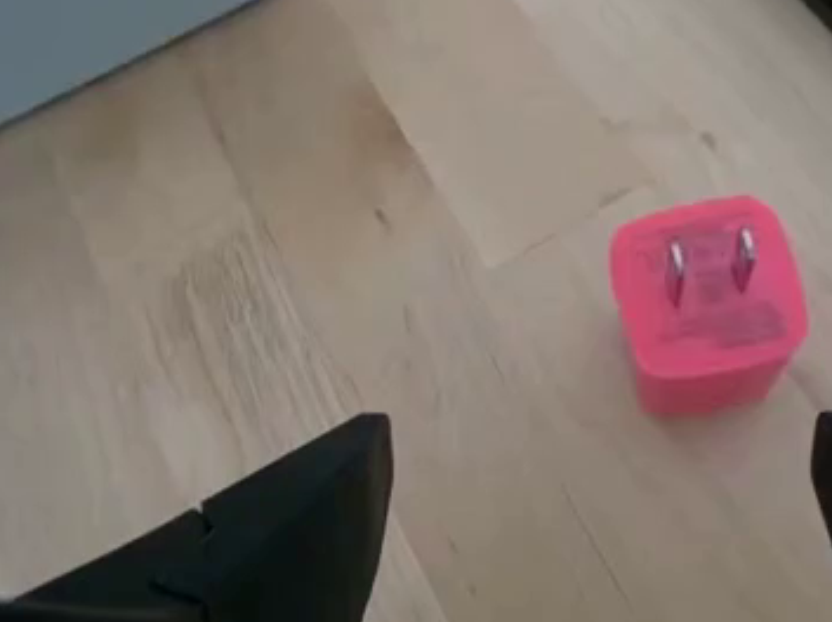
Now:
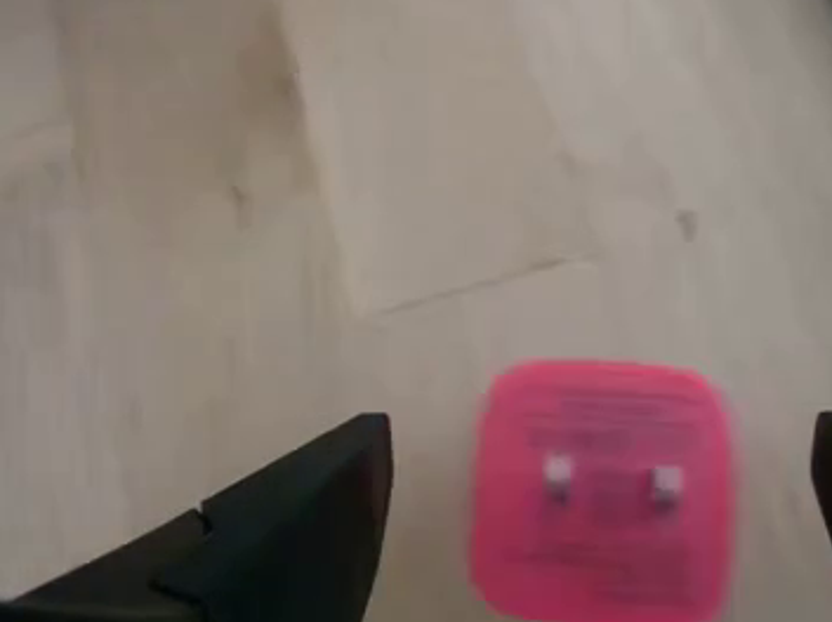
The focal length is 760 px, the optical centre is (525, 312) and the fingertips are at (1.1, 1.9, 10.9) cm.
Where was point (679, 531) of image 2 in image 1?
[762, 287]
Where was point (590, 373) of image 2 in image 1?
[673, 217]
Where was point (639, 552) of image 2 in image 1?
[738, 312]
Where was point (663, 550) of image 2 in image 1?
[753, 305]
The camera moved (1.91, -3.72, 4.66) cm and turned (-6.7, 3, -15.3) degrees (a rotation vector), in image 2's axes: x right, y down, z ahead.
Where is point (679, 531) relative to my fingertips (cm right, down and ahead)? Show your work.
In image 1: (762, 287)
Lens distortion: small
Corrected for the turn = (762, 287) rotated by (6.7, -3, 15.3) degrees = (731, 257)
Parallax in y = 257 − 531 = -274 px
Pixels from centre = 257 − 312 = -55 px
Depth = (focal length × move down − pixels from centre × move ahead) / parallax = (760 × (-3.72) − (-55) × 4.66) / (-274) = (-2827.2 − (-256.3)) / (-274) = -2570.9 / (-274) = 9.4 cm
Right of the camera = (x − centre x) × depth / focal length = (679 − 525) × 9.4 / 760 = 1.9 cm
Down from the camera = (y − centre y) × depth / focal length = (531 − 312) × 9.4 / 760 = 2.7 cm
Offset = (right, down, depth) − fingertips = (1.9, 2.7, 9.4) − (1.1, 1.9, 10.9) = (0.8, 0.8, -1.5) cm
If I closed now, would that point be between the fingertips? yes
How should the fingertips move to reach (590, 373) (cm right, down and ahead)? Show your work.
In image 1: (673, 217)
Lens distortion: small
Corrected for the turn = (673, 217) rotated by (6.7, -3, 15.3) degrees = (667, 165)
Parallax in y = 165 − 373 = -208 px
Pixels from centre = 165 − 312 = -147 px
Depth = (focal length × move down − pixels from centre × move ahead) / parallax = (760 × (-3.72) − (-147) × 4.66) / (-208) = (-2827.2 − (-685.02)) / (-208) = -2142.18 / (-208) = 10.3 cm
Right of the camera = (x − centre x) × depth / focal length = (590 − 525) × 10.3 / 760 = 0.9 cm
Down from the camera = (y − centre y) × depth / focal length = (373 − 312) × 10.3 / 760 = 0.8 cm
Offset = (right, down, depth) − fingertips = (0.9, 0.8, 10.3) − (1.1, 1.9, 10.9) = (-0.2, -1.1, -0.6) cm
If I closed now, would that point be between the fingertips? maybe
